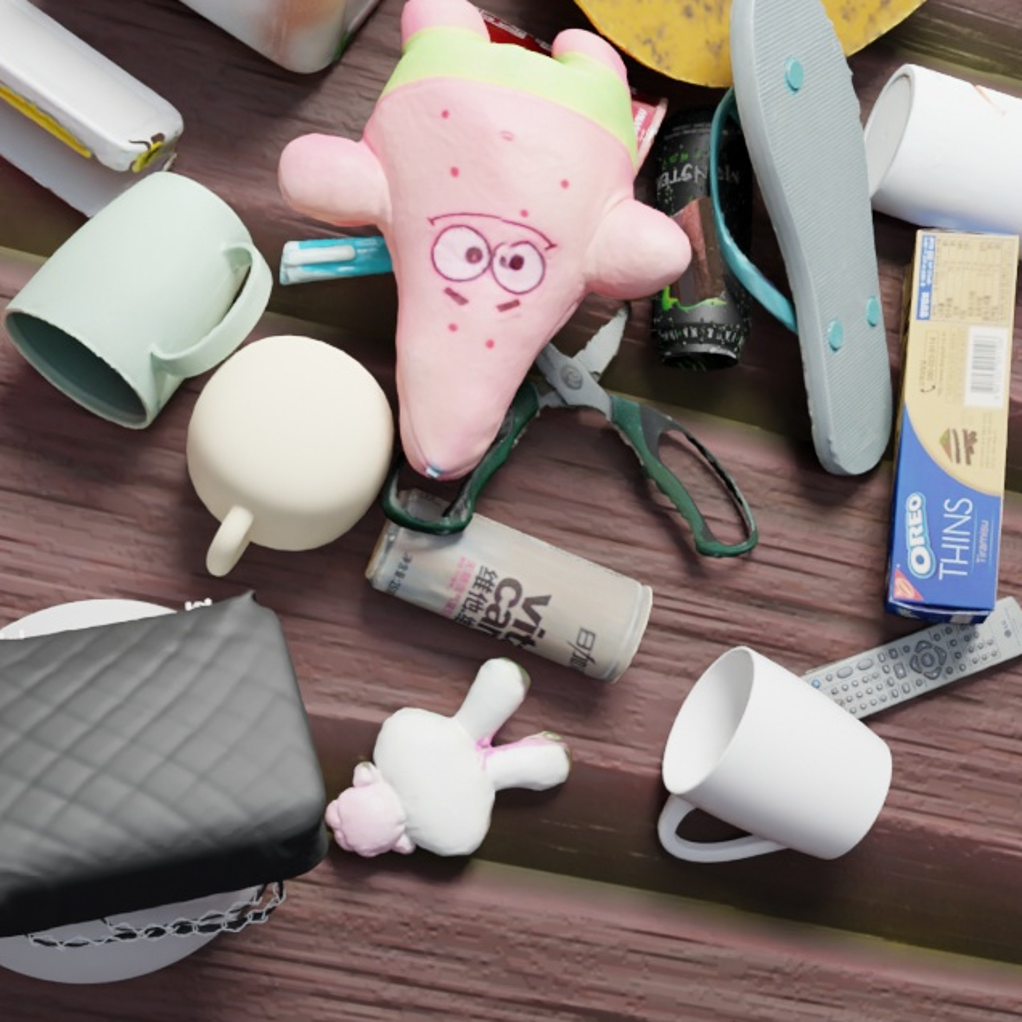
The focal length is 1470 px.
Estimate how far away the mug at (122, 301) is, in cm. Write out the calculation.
Edge pixels: (57, 390), (235, 212)
Physical span ≈ 11.9 cm
Span in the image = sqrt((235 - 57)^2 + (390 - 212)^2) = 252 px
Depth = focal length * physical span / span in the image = 1470 * 11.9 / 252 = 69.4 cm
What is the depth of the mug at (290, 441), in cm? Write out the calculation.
Edge pixels: (290, 335), (290, 551)
Physical span ≈ 10.2 cm
Span in the image = 551 - 335 = 216 px
Depth = focal length * physical span / span in the image = 1470 * 10.2 / 216 = 69.4 cm
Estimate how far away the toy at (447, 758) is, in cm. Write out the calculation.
Edge pixels: (344, 849), (551, 734)
Physical span ≈ 11.6 cm
Span in the image = sqrt((551 - 344)^2 + (849 - 734)^2) = 237 px
Depth = focal length * physical span / span in the image = 1470 * 11.6 / 237 = 71.9 cm
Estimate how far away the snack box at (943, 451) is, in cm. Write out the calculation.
Edge pixels: (966, 232), (938, 623)
Physical span ≈ 21.1 cm
Span in the image = sqrt((966 - 938)^2 + (623 - 232)^2) = 392 px
Depth = focal length * physical span / span in the image = 1470 * 21.1 / 392 = 79.1 cm
